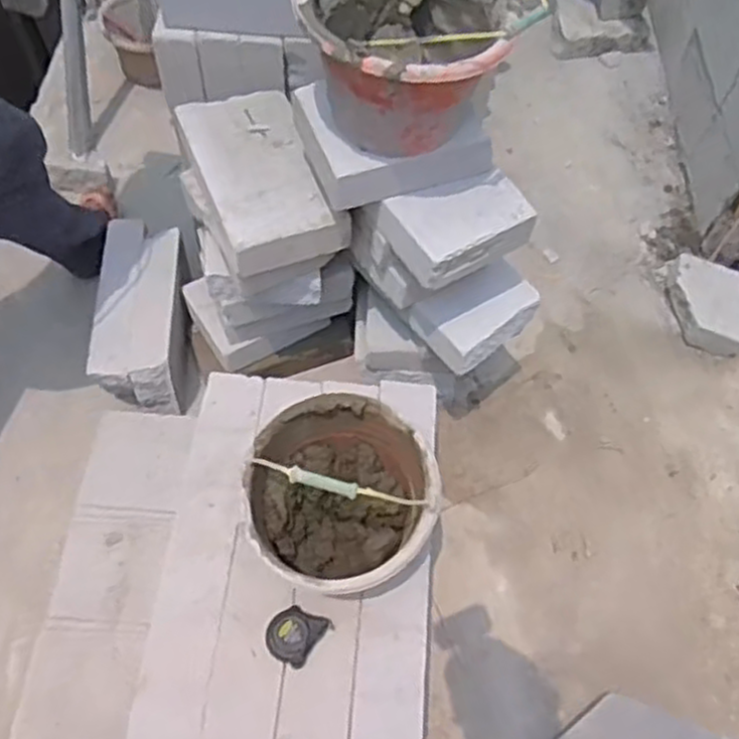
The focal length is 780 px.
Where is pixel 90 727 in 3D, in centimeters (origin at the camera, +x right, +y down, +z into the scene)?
(-43.5, 55.8, 121.0)

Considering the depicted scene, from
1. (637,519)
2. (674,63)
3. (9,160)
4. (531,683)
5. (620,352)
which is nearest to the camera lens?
(9,160)

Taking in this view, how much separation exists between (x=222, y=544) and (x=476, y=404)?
2.130 ft

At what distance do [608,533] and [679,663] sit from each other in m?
0.256

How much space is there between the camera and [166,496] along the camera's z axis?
138.4 centimetres

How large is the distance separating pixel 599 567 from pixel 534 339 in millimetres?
485

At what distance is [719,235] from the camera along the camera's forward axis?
172.5cm

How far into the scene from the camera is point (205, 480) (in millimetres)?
1247

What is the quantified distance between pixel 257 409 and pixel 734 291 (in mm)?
1047

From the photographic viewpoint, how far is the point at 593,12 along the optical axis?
212.7cm

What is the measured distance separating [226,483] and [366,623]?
0.318 metres

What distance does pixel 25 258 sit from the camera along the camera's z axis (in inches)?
64.67

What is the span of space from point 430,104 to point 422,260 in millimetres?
222

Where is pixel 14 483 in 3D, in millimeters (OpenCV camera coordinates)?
(-664, 214, 1454)

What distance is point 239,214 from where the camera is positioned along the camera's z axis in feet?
3.902

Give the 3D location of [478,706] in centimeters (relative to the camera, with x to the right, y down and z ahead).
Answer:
(18.7, 57.6, 132.8)

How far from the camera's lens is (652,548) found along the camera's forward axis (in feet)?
4.902

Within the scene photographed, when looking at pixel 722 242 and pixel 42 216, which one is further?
pixel 722 242

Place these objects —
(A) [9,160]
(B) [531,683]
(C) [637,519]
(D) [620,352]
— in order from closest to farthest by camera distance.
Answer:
(A) [9,160] < (B) [531,683] < (C) [637,519] < (D) [620,352]

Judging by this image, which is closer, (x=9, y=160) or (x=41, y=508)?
(x=9, y=160)

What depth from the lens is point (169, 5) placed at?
1.293 m

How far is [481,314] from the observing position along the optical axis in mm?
1308

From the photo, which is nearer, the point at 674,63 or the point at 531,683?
the point at 531,683
